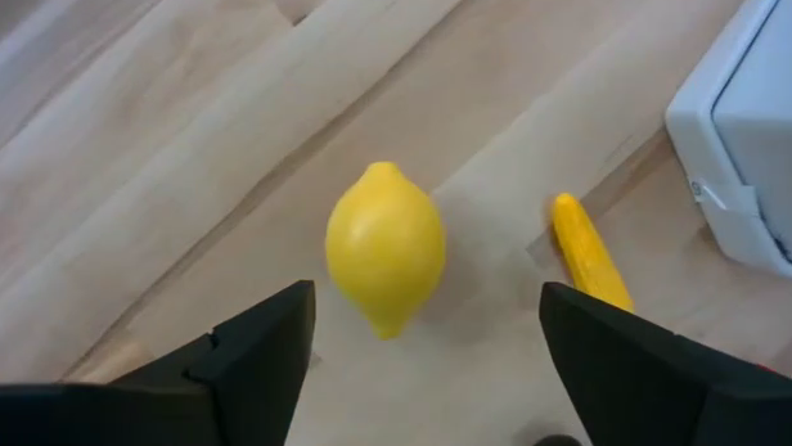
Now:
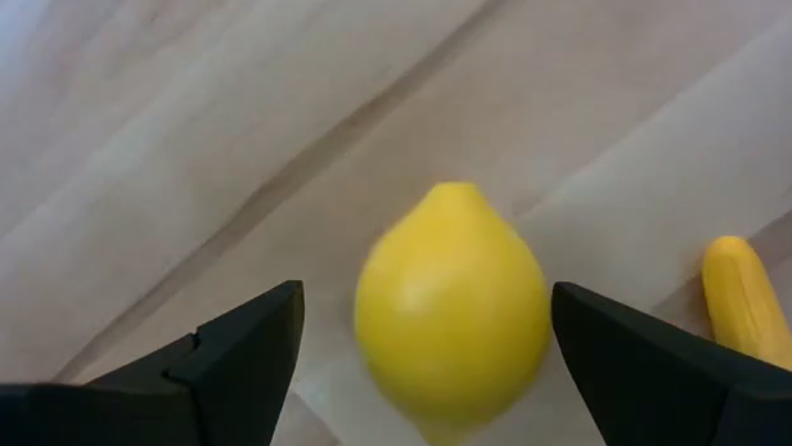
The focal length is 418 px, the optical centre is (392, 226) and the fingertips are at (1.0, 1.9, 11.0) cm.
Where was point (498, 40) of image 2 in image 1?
[411, 79]
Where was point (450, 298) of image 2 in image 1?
[384, 231]
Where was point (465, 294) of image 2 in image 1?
[393, 228]
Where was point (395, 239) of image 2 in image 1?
[351, 202]
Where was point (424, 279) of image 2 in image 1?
[369, 221]
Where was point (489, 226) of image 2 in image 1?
[405, 187]
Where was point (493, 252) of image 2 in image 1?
[409, 204]
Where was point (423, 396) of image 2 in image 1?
[371, 298]
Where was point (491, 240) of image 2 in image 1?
[406, 196]
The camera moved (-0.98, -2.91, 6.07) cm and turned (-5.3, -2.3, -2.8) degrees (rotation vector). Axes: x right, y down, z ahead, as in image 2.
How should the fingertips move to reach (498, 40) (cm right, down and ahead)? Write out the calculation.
Same point in image 1: (411, 79)
Lens distortion: small
With the camera's turn undone = (411, 79) rotated by (5.3, 2.3, 2.8) degrees = (437, 35)
Parallax in x = 437 - 498 = -61 px
Pixels from centre = 437 - 392 = 45 px
Depth = (focal length × move right - pixels from centre × move ahead) / parallax = (418 × (-0.98) - 45 × 6.07) / (-61) = (-409.64 - 273.15) / (-61) = -682.79 / (-61) = 11.2 cm
Right of the camera = (x - centre x) × depth / focal length = (498 - 392) × 11.2 / 418 = 2.8 cm
Down from the camera = (y - centre y) × depth / focal length = (40 - 226) × 11.2 / 418 = -5.0 cm
Offset = (right, down, depth) - fingertips = (2.8, -5.0, 11.2) - (1.0, 1.9, 11.0) = (1.8, -6.9, 0.2) cm
Between the fingers? no
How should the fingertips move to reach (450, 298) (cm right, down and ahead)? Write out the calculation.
Same point in image 1: (384, 231)
Lens distortion: small
With the camera's turn undone = (384, 231) rotated by (5.3, 2.3, 2.8) degrees = (402, 192)
Parallax in y = 192 - 298 = -106 px
Pixels from centre = 192 - 226 = -34 px
Depth = (focal length × move down - pixels from centre × move ahead) / parallax = (418 × (-2.91) - (-34) × 6.07) / (-106) = (-1216.38 - (-206.38)) / (-106) = -1010 / (-106) = 9.5 cm
Right of the camera = (x - centre x) × depth / focal length = (450 - 392) × 9.5 / 418 = 1.3 cm
Down from the camera = (y - centre y) × depth / focal length = (298 - 226) × 9.5 / 418 = 1.6 cm
Offset = (right, down, depth) - fingertips = (1.3, 1.6, 9.5) - (1.0, 1.9, 11.0) = (0.3, -0.3, -1.5) cm
Between the fingers? yes
